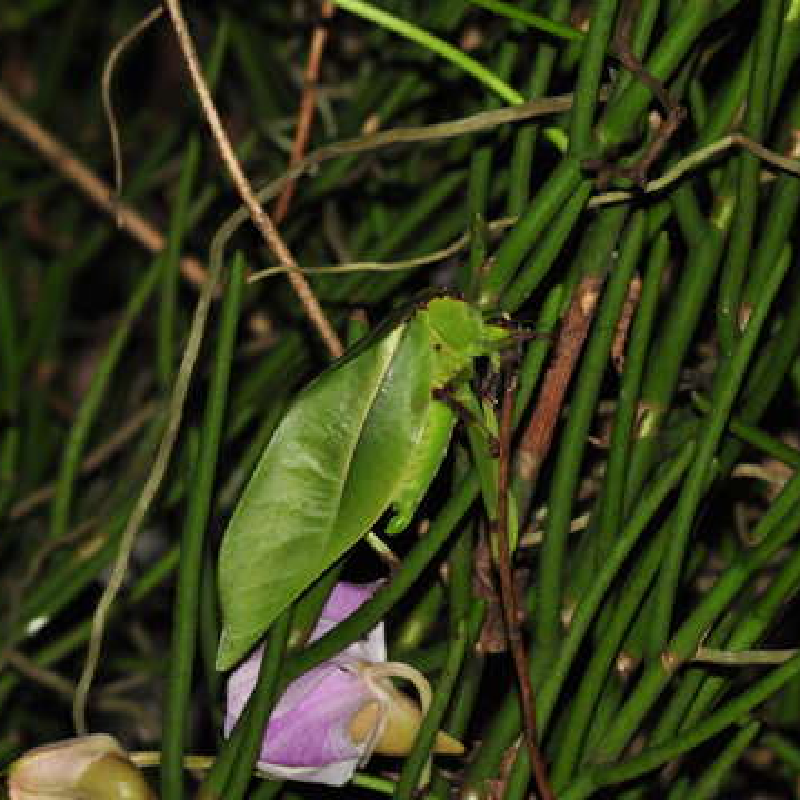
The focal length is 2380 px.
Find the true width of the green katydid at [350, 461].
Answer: Approximately 2.1 centimetres.
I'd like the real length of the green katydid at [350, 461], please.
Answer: Approximately 5.9 centimetres.
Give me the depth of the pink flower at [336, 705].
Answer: Approximately 33.7 centimetres.
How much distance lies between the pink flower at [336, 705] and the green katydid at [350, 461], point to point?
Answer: Approximately 3.9 centimetres.
